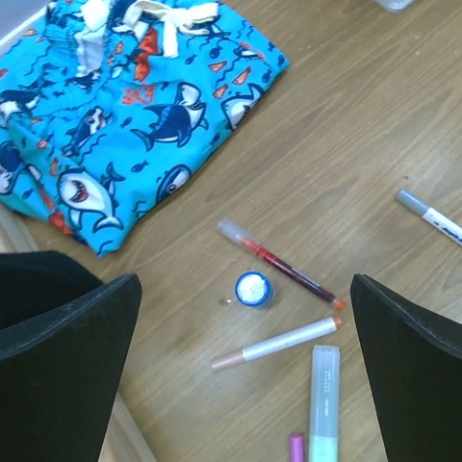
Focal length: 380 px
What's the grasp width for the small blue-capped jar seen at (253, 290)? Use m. 0.031m or so.
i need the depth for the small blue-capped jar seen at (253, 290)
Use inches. Approximately 11.7in.
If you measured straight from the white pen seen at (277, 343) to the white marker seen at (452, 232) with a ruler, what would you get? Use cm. Somewhere around 18.7cm.
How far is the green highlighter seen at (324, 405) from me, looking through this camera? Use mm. Roughly 313mm from the viewpoint.
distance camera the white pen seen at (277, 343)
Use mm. Estimated at 337mm.
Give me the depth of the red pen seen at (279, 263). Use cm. I'd say 35.2cm.
